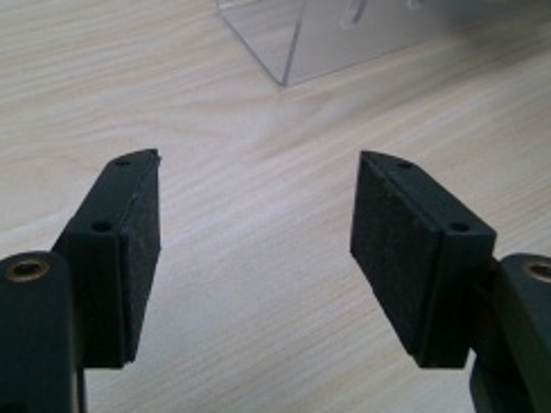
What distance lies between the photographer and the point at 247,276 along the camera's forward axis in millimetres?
171

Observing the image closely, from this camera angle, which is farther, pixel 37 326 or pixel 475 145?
pixel 475 145

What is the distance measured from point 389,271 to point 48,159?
14.0 cm

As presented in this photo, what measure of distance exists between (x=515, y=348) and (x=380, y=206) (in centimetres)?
4.0

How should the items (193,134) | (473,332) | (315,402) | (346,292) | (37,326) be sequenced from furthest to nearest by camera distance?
(193,134) → (346,292) → (315,402) → (473,332) → (37,326)

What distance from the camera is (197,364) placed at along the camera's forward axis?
0.151m

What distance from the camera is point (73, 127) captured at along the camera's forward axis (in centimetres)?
19.2

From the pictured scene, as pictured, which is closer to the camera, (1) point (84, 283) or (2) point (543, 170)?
(1) point (84, 283)

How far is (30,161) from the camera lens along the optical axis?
0.180 metres

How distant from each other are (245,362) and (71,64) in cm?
15.1

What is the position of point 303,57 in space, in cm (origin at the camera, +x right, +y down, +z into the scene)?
(1.2, -6.5, 21.3)

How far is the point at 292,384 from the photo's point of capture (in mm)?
153

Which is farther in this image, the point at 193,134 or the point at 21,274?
the point at 193,134

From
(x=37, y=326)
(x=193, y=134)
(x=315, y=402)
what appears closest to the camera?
(x=37, y=326)

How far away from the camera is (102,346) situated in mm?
82

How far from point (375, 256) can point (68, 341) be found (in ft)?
0.225

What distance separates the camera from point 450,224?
0.278 ft

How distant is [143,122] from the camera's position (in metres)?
0.200

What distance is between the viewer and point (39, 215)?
168mm

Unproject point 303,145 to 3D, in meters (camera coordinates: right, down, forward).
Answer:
(0.011, -0.026, 0.209)

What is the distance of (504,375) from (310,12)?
0.505 feet

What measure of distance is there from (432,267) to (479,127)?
0.170 m

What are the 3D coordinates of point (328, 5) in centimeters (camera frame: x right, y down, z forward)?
(2.1, -7.9, 19.4)
